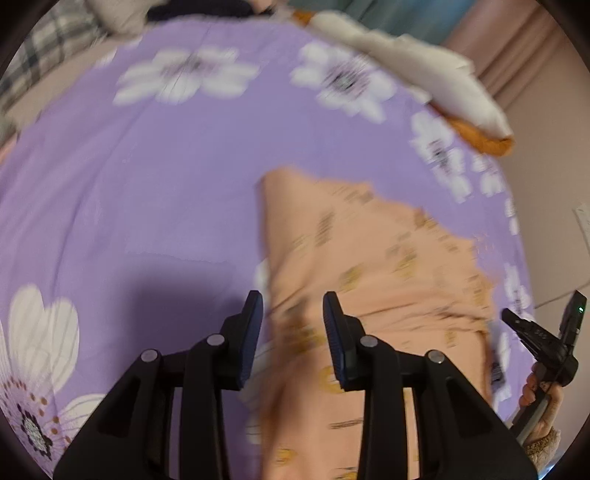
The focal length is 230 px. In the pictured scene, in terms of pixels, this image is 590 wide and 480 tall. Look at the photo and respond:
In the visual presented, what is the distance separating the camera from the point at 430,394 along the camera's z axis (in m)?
0.05

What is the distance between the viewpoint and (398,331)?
18.7cm

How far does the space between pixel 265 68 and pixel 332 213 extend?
370 mm

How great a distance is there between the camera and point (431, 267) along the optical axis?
25.0 centimetres

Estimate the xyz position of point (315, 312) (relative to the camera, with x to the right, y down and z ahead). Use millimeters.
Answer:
(13, 50, 154)

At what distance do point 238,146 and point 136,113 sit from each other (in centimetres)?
14.0

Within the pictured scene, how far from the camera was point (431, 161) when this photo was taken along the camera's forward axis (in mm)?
426

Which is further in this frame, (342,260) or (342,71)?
(342,71)

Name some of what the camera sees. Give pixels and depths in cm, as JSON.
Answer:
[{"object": "purple flowered bedsheet", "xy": [147, 177], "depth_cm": 16.2}]

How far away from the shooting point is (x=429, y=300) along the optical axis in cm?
22.4

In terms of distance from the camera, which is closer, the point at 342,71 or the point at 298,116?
the point at 298,116

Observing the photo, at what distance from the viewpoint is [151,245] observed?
0.468 feet

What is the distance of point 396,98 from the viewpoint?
1.378ft

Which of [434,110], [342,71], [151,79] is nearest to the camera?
[151,79]

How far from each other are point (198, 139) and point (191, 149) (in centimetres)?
1.9

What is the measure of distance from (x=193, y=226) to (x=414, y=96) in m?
0.61

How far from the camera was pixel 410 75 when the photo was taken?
47.0cm

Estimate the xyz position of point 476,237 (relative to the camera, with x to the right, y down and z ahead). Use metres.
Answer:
(0.392, -0.008, 0.380)
